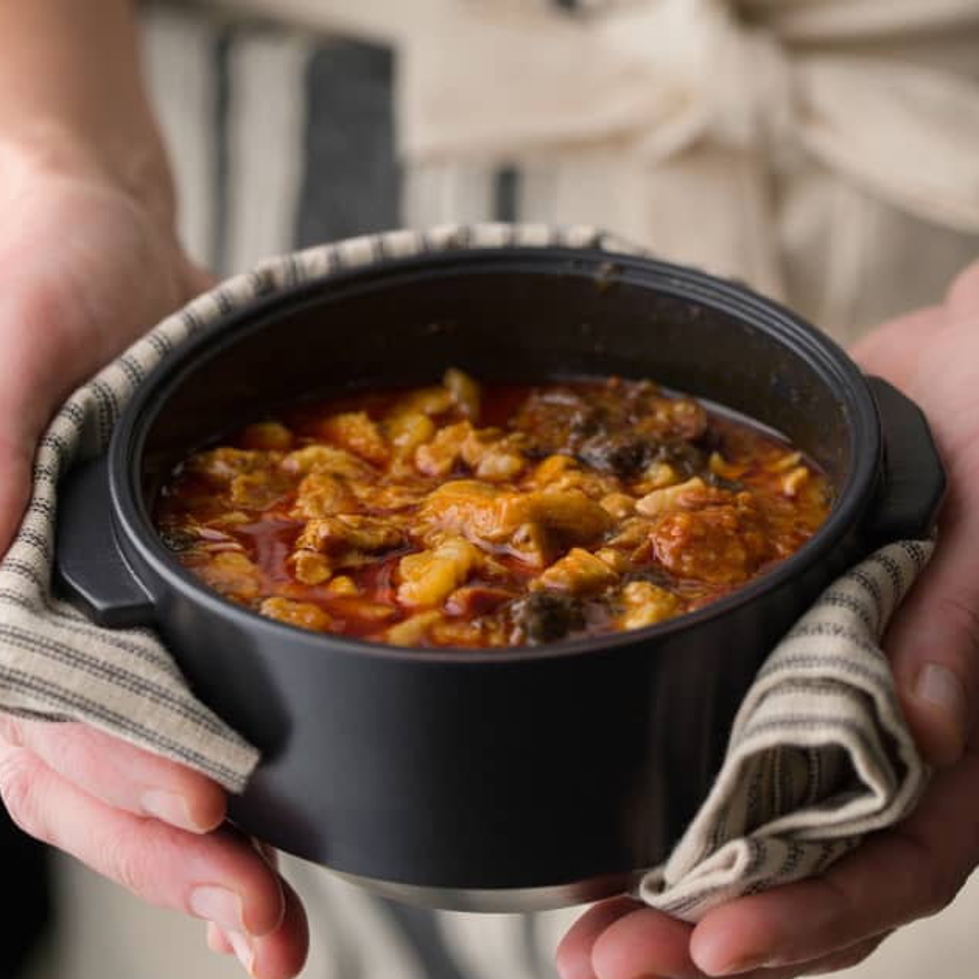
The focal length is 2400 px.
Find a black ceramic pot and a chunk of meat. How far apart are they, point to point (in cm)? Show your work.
Black ceramic pot: pixel (506, 715), depth ≈ 45.0 cm
Chunk of meat: pixel (515, 519), depth ≈ 51.3 cm
Difference across the image ≈ 3.6 cm
Depth difference = 51.3 - 45.0 = 6.3 cm
Straight-line distance = √(difference across the image² + depth difference²) = √(3.6² + 6.3²) = 7.3 cm
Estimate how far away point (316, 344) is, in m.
0.58
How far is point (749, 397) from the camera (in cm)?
57.0
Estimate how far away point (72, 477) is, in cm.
52.7
